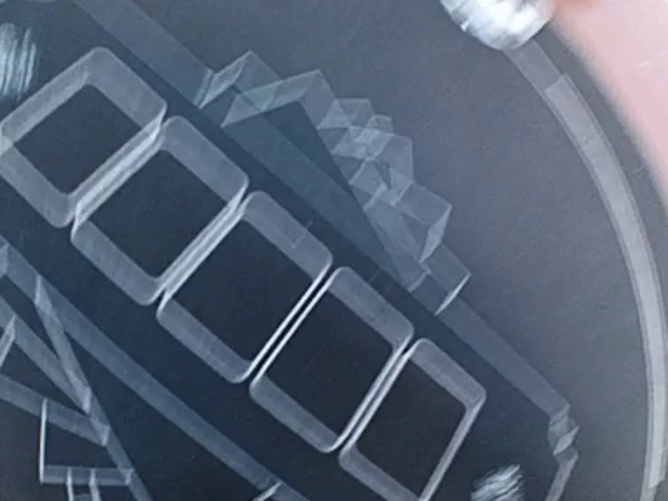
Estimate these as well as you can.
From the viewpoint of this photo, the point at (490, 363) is 20.6 centimetres away.
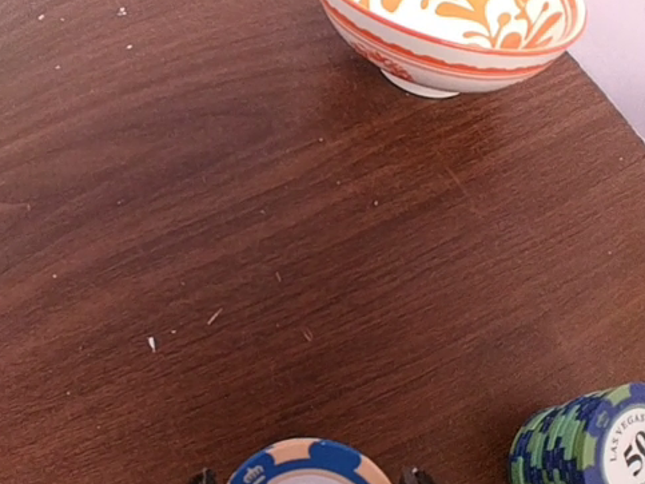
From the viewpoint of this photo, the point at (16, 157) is 17.3 centimetres away.
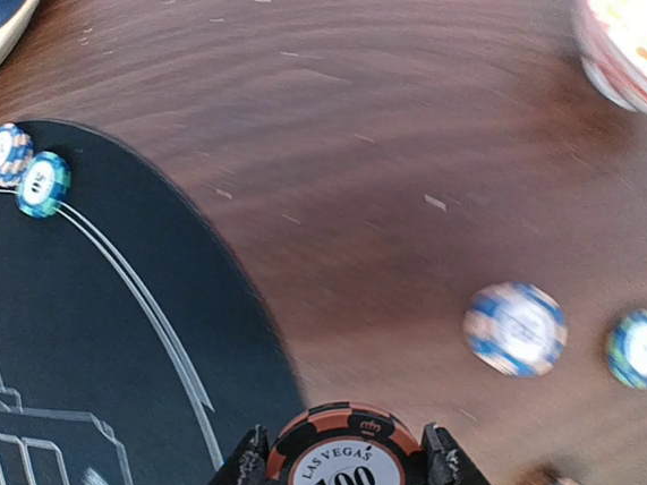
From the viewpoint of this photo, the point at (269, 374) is 17.3 centimetres away.
